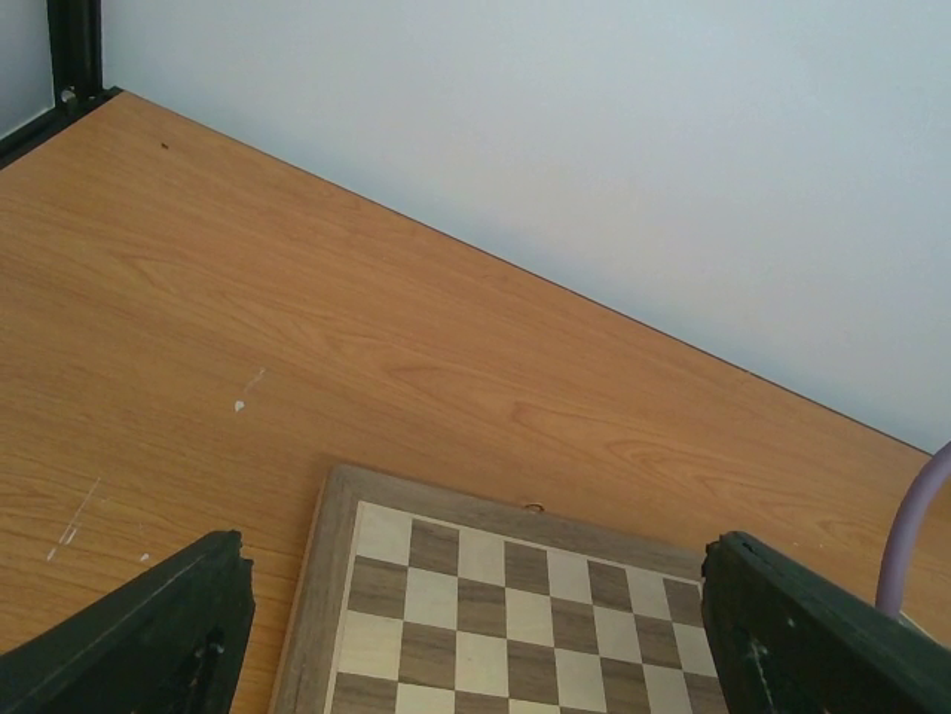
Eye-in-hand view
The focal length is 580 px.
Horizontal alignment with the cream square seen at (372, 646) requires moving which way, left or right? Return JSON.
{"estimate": "left"}

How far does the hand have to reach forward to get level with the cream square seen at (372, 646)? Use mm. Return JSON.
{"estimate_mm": 130}

